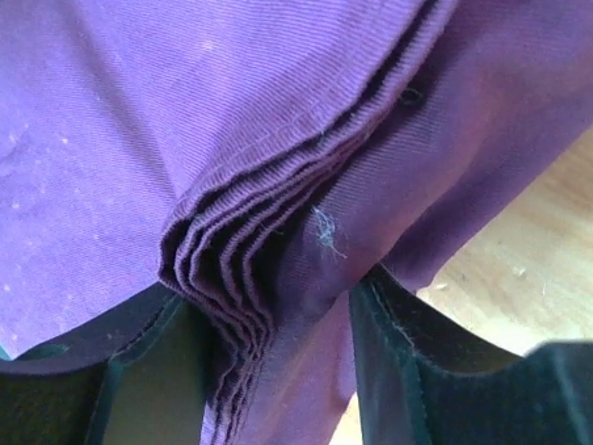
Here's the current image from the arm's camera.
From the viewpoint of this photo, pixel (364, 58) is 9.3 cm away.
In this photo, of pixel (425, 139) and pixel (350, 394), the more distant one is pixel (350, 394).
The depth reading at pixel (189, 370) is 10.3 cm.
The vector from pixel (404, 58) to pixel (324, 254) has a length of 4.5 cm.
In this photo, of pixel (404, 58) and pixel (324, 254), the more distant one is pixel (324, 254).
